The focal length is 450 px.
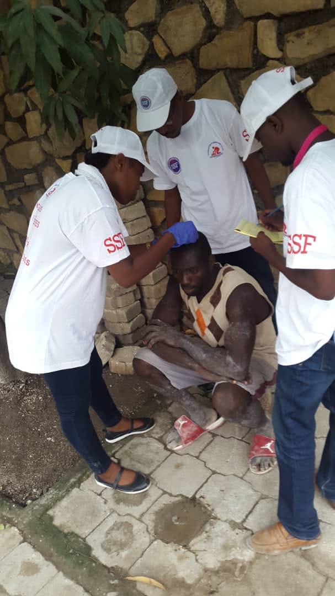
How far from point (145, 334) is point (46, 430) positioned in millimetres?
931

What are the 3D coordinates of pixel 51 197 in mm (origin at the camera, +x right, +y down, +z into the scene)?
(-429, -371, 1648)

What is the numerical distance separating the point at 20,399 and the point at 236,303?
178 cm

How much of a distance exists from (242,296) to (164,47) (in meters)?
1.61

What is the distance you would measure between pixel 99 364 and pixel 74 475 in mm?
598

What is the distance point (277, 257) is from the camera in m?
1.40

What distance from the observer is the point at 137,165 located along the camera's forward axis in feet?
5.72

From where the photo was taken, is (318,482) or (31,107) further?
(31,107)

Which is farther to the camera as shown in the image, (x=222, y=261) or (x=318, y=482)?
(x=222, y=261)

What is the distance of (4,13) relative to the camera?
251 cm

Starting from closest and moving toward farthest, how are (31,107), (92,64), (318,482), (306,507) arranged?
(306,507) → (318,482) → (92,64) → (31,107)

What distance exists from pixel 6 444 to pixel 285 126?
233 cm

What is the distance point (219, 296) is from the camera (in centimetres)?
214

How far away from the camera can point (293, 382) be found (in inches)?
55.6

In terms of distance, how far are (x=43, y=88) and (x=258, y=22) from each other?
1123 mm

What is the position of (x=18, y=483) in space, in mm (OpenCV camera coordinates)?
(-793, 985, 2383)

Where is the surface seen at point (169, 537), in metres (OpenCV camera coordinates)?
(0.01, 1.01, 1.89)

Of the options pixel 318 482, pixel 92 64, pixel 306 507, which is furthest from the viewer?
pixel 92 64

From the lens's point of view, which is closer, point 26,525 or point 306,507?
point 306,507

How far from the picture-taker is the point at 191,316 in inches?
94.0

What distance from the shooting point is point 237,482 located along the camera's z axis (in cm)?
208

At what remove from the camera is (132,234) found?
3.13 m

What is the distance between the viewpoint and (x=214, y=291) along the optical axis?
216 cm
